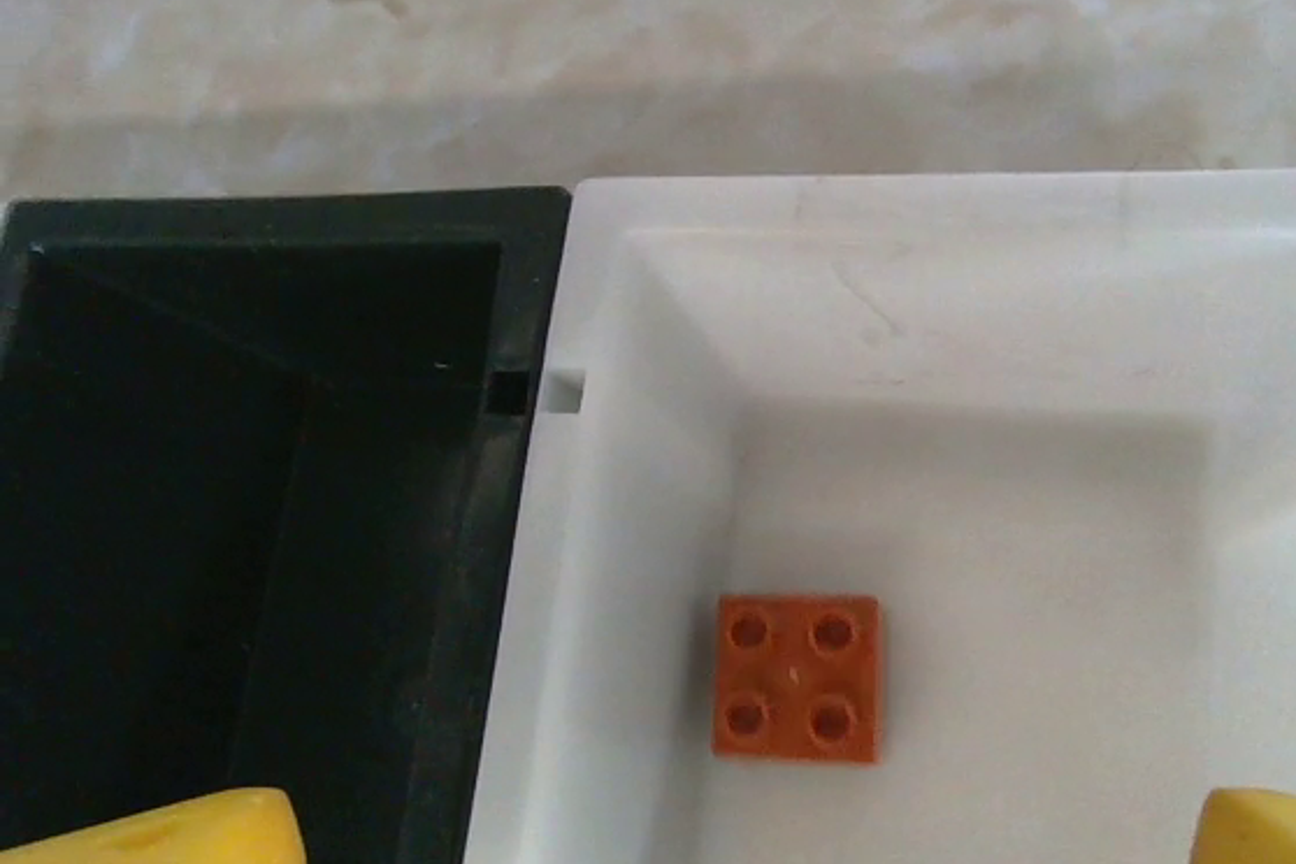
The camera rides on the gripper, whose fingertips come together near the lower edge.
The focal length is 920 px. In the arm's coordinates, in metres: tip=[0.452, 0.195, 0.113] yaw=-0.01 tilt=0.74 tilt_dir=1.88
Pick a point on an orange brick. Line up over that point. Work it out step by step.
Orange brick: pixel (797, 697)
Spot straight below the gripper: (880, 780)
Offset right in the image ≈ -0.012 m
Offset up in the image ≈ 0.016 m
Image right, in the arm's axes = (cos(yaw), sin(yaw)) = (cos(-0.01), sin(-0.01)) = (1.000, -0.010)
Image up, in the arm's axes = (-sin(yaw), cos(yaw)) = (0.010, 1.000)
Move = offset right × image right + offset up × image up = -0.012 × (1.000, -0.010) + 0.016 × (0.010, 1.000) = (-0.012, 0.016) m
New position = tip + move = (0.452, 0.195) + (-0.012, 0.016) = (0.440, 0.211) m
Distance to move = √((-0.012)² + 0.016²) = 0.02000 m
Lined up before the move (within 0.02 m)? 0.02000 ≥ 0.02, so no
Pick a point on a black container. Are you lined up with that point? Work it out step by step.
Black container: pixel (265, 400)
Spot straight below the gripper: (880, 780)
Offset right in the image ≈ -0.146 m
Offset up in the image ≈ 0.090 m
Image right, in the arm's axes = (cos(yaw), sin(yaw)) = (cos(-0.01), sin(-0.01)) = (1.000, -0.010)
Image up, in the arm's axes = (-sin(yaw), cos(yaw)) = (0.010, 1.000)
Move = offset right × image right + offset up × image up = -0.146 × (1.000, -0.010) + 0.090 × (0.010, 1.000) = (-0.145, 0.091) m
New position = tip + move = (0.452, 0.195) + (-0.145, 0.091) = (0.307, 0.286) m
Distance to move = √((-0.145)² + 0.091²) = 0.171 m
Lined up (within 0.02 m)? 0.171 ≥ 0.02, so no
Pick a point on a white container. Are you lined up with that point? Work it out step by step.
White container: pixel (1122, 426)
Spot straight below the gripper: (880, 780)
Offset right in the image ≈ 0.052 m
Offset up in the image ≈ 0.071 m
Image right, in the arm's axes = (cos(yaw), sin(yaw)) = (cos(-0.01), sin(-0.01)) = (1.000, -0.010)
Image up, in the arm's axes = (-sin(yaw), cos(yaw)) = (0.010, 1.000)
Move = offset right × image right + offset up × image up = 0.052 × (1.000, -0.010) + 0.071 × (0.010, 1.000) = (0.053, 0.070) m
New position = tip + move = (0.452, 0.195) + (0.053, 0.070) = (0.505, 0.265) m
Distance to move = √(0.053² + 0.070²) = 0.088 m
Lined up (within 0.02 m)? 0.088 ≥ 0.02, so no
